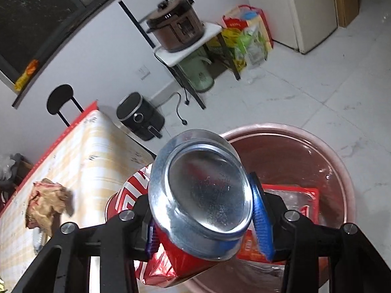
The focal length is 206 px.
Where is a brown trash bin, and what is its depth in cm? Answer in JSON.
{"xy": [339, 166], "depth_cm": 20.8}
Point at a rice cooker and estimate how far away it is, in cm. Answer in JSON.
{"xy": [176, 26], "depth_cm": 97.0}
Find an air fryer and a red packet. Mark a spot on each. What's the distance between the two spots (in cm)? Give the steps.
Air fryer: pixel (139, 116), depth ~ 130.9 cm
Red packet: pixel (296, 196), depth ~ 31.6 cm
Offset in the image plane ~ 62.9 cm
Depth offset = 130.9 - 31.6 = 99.3 cm
Straight-line distance = sqrt(offset in the image plane**2 + depth offset**2) = sqrt(62.9**2 + 99.3**2) = 117.5 cm
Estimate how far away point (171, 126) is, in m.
1.443
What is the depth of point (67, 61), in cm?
108.2
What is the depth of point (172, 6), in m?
0.942
